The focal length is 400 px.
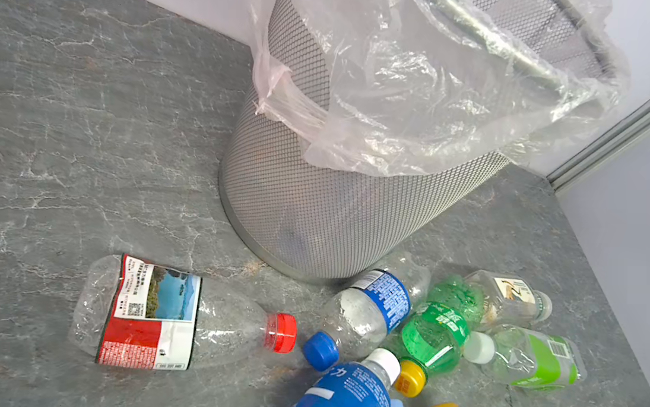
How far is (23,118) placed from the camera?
0.363 meters

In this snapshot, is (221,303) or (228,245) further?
(228,245)

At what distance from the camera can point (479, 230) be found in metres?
0.668

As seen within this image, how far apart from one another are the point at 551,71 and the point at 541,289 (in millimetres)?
531

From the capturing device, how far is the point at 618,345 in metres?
0.692

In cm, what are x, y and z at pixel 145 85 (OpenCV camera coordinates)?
(-21.2, -12.8, 46.7)

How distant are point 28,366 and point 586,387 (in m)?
0.675

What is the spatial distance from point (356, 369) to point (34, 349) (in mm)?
248

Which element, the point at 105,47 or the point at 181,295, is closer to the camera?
the point at 181,295

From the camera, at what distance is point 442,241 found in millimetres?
598

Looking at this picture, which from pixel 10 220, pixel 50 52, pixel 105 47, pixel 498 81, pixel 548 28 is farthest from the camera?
pixel 105 47

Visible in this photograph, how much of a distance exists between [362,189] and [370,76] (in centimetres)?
10.5

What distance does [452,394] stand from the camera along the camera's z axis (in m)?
0.447

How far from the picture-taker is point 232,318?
308 millimetres

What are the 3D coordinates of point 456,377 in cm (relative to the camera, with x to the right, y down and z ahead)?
(14.9, 18.9, 46.3)

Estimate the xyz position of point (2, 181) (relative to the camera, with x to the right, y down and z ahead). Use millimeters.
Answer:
(-275, -17, 321)

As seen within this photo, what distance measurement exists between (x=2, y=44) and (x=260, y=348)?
0.391m

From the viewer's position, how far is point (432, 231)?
0.599 meters

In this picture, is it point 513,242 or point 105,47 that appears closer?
point 105,47

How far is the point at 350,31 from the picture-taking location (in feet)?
0.731

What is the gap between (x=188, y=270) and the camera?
365 mm

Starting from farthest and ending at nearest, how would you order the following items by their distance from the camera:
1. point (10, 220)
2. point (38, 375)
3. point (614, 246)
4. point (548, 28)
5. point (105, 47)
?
point (614, 246)
point (105, 47)
point (548, 28)
point (10, 220)
point (38, 375)

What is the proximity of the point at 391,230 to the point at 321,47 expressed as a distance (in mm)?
187
